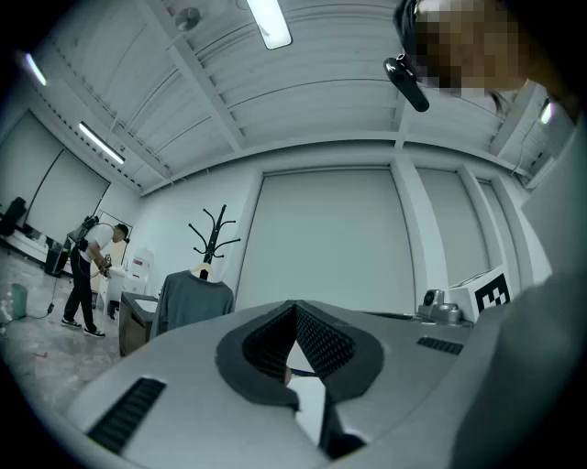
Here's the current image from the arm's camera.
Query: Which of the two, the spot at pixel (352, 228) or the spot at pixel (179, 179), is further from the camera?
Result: spot at pixel (179, 179)
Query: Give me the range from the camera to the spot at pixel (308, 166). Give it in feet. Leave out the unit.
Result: 5.2
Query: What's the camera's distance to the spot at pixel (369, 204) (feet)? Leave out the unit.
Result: 4.2
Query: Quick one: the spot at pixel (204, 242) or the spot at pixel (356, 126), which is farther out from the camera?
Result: spot at pixel (356, 126)
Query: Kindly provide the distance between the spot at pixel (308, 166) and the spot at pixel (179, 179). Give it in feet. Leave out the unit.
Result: 8.6
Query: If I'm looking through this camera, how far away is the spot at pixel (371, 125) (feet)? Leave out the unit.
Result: 4.0
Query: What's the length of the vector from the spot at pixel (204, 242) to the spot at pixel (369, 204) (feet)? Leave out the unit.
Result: 4.9
